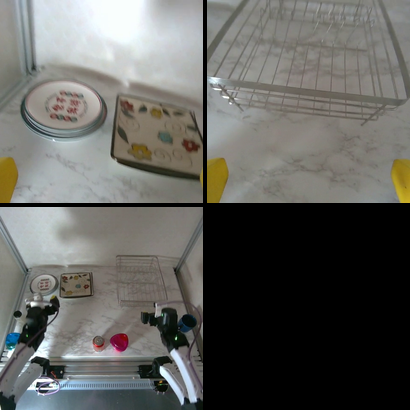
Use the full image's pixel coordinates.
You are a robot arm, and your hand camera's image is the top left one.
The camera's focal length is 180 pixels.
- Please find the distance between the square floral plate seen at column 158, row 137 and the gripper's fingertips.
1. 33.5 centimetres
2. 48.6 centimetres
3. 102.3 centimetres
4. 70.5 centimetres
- 1
